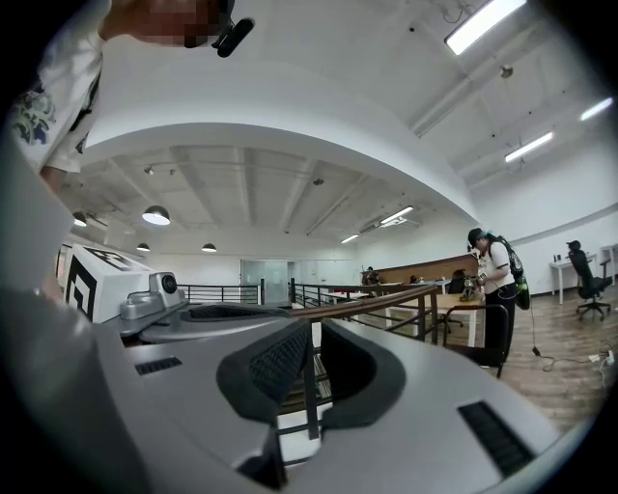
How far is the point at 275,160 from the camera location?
2.892 meters

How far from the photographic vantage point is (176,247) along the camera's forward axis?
16.603 ft

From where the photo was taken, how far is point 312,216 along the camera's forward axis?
17.886 ft

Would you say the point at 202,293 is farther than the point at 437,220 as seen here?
Yes

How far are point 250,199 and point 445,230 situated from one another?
6216 mm

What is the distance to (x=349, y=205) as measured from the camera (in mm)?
4523

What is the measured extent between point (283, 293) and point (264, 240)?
2.616 meters

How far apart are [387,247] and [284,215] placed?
4478 millimetres

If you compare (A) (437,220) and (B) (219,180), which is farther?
(A) (437,220)

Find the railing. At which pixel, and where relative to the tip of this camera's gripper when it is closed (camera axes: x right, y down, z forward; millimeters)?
[385, 300], offset (503, 299, 781)

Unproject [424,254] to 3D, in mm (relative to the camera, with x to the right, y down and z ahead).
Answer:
(3861, 210, 4281)

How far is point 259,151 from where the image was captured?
2.619 metres

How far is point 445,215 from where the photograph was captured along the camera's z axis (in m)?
3.592

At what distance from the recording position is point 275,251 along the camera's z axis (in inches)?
249.49

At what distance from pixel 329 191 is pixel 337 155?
291.8cm

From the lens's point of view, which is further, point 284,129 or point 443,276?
point 443,276

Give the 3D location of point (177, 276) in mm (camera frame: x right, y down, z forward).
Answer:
(-5780, 1219, 4902)

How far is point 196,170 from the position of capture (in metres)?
2.685
